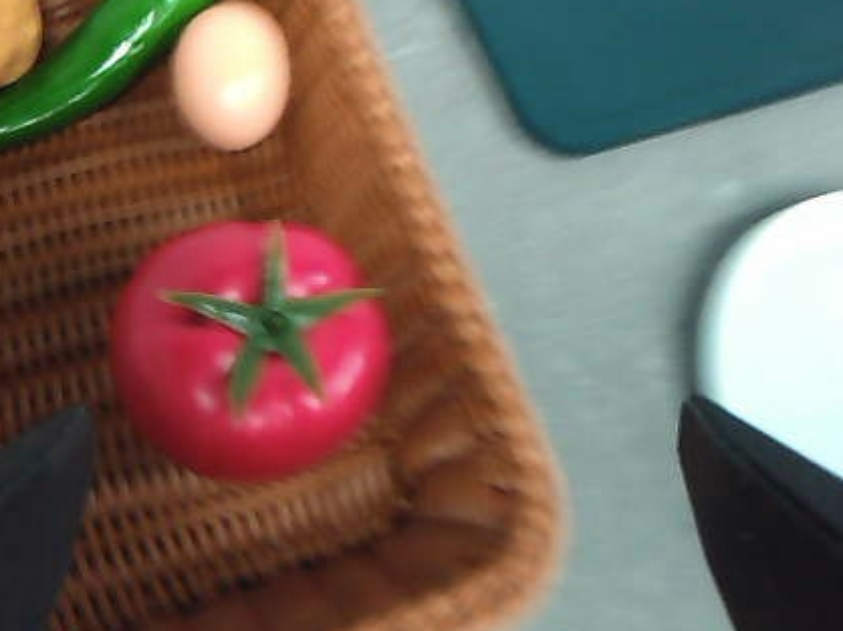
The egg at (x=234, y=55): how wide? A rough figure will do. Don't use digits.
four centimetres
Do you know how wide the tomato at (x=247, y=335) is? A rough figure will do. Don't use digits.
eight centimetres
The egg at (x=234, y=55) vs the tomato at (x=247, y=335), which is nearer the lens?
the tomato
